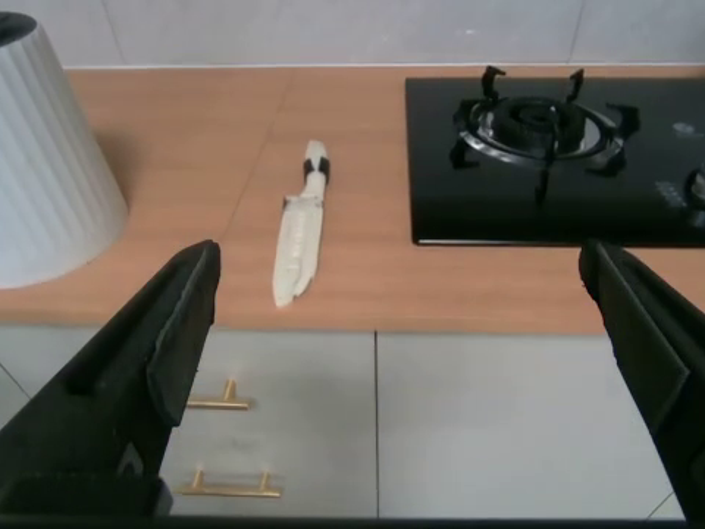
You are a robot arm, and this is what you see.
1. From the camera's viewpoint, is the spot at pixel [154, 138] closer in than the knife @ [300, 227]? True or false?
false
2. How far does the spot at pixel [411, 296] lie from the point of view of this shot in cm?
43.0
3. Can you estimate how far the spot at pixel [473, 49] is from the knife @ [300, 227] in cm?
51.7
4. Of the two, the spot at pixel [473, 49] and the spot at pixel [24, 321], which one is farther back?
spot at pixel [473, 49]
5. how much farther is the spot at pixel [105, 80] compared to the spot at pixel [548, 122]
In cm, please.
15.7
